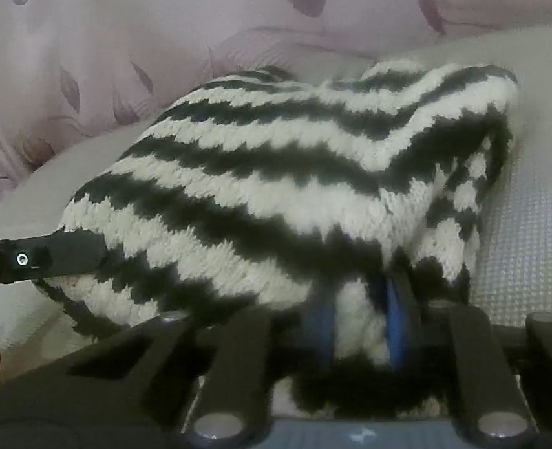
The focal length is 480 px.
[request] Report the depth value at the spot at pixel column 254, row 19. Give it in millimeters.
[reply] Relative to the camera, the spot at pixel column 254, row 19 sits at a depth of 541 millimeters.
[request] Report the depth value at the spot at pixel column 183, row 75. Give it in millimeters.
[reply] Relative to the camera, the spot at pixel column 183, row 75 sits at a depth of 627 millimeters.
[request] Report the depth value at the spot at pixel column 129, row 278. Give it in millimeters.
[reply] Relative to the camera, the spot at pixel column 129, row 278 sits at a depth of 176 millimeters.
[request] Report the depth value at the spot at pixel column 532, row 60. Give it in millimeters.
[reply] Relative to the camera, the spot at pixel column 532, row 60 sits at a depth of 338 millimeters.
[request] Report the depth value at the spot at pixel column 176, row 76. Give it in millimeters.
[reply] Relative to the camera, the spot at pixel column 176, row 76 sits at a depth of 634 millimeters.
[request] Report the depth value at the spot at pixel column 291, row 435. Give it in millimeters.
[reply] Relative to the camera, the spot at pixel column 291, row 435 sits at a depth of 61 millimeters.
